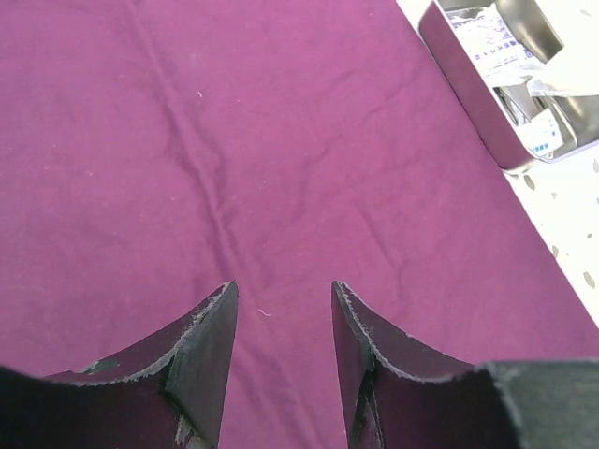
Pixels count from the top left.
Operator: How far must the end effector move forward until its tips are level with the cloth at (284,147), in cm? Just the number.
Robot: 19.3
Operator: Sideways adjustment for the cloth, in cm? Just the number. Use signs: + is right.
Robot: -1.0
